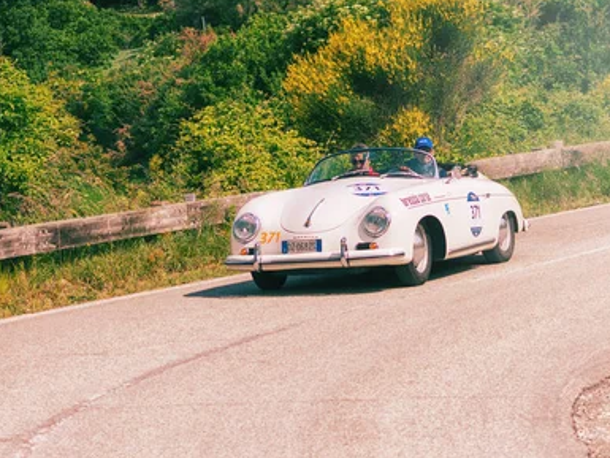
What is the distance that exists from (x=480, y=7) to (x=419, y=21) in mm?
1507

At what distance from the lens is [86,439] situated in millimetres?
7745

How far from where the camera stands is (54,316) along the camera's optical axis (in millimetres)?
12610

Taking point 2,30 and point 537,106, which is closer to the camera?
point 537,106

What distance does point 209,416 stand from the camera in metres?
8.22

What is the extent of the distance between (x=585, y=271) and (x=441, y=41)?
9443 mm

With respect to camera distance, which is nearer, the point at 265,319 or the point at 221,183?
the point at 265,319

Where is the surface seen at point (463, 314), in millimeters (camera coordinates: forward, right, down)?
(11603, 1369, 739)

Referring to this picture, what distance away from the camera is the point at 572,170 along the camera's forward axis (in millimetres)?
22006

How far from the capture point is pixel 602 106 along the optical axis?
92.7ft

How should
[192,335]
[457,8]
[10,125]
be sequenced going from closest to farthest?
[192,335], [10,125], [457,8]

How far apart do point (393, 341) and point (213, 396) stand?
2.17 metres

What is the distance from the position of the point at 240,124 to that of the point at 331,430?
13.3 meters

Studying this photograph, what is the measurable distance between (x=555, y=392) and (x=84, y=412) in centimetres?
300

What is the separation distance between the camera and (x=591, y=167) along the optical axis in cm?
2231

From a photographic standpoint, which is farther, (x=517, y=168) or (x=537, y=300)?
(x=517, y=168)

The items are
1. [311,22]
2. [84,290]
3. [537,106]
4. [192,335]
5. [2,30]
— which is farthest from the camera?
[2,30]

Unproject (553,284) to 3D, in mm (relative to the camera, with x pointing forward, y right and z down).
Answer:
(13154, 2442, 545)

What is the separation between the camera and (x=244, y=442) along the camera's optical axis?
7.51 m

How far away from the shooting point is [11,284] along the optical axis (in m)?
13.9

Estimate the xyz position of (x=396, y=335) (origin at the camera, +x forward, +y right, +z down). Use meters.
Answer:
(10.75, 0.73, 0.85)

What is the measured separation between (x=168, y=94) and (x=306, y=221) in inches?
1447

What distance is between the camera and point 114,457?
24.0 feet
